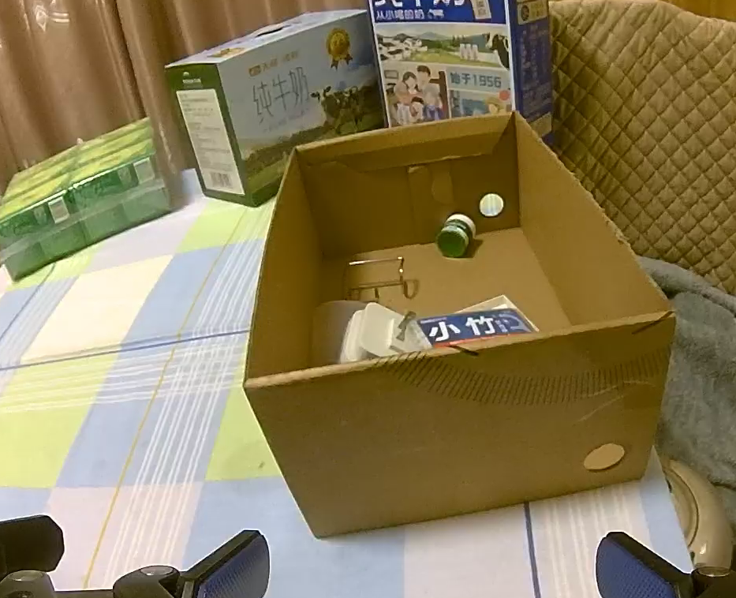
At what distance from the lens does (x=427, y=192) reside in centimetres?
56.6

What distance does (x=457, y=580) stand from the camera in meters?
0.298

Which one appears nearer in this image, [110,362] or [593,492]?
[593,492]

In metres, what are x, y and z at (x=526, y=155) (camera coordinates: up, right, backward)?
(0.133, 0.139, -0.511)

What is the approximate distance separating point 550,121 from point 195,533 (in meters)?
0.659

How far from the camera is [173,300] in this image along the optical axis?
2.010ft

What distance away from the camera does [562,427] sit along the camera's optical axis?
292 mm

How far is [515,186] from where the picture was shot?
568 millimetres

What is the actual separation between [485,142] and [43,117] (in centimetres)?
171.5

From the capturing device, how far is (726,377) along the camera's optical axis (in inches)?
27.46

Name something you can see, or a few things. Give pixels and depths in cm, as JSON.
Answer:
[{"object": "open cardboard box", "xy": [459, 453], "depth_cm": 29.9}, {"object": "grey towel", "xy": [719, 398], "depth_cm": 69.7}, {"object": "quilted chair", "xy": [664, 121], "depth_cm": 77.2}, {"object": "green-capped bottle", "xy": [457, 236], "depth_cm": 55.4}]

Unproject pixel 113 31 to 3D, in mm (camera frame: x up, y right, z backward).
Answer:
(813, -757, -1509)

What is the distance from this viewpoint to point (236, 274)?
0.628 m

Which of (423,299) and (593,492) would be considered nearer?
(593,492)

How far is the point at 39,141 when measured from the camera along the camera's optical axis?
5.638ft

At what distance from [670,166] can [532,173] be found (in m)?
0.440

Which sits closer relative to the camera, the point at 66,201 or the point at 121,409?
the point at 121,409

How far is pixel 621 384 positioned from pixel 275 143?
58.5 centimetres
